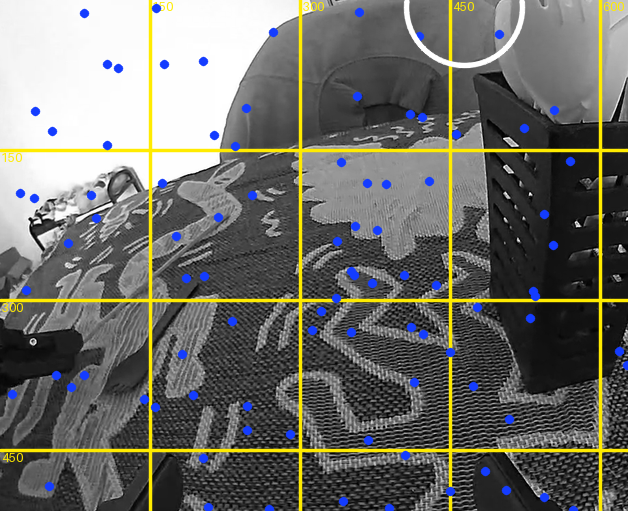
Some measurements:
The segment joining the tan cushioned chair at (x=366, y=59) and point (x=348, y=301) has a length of 50.4 cm.
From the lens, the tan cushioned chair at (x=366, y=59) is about 61.4 cm away.
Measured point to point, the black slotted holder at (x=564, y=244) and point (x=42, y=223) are 216.7 cm apart.
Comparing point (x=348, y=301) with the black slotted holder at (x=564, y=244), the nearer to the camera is the black slotted holder at (x=564, y=244).
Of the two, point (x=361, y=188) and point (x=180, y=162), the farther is point (x=180, y=162).
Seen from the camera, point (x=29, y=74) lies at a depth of 154.3 cm.
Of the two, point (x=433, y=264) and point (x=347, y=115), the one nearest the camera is point (x=433, y=264).
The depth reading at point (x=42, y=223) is 176.0 cm.
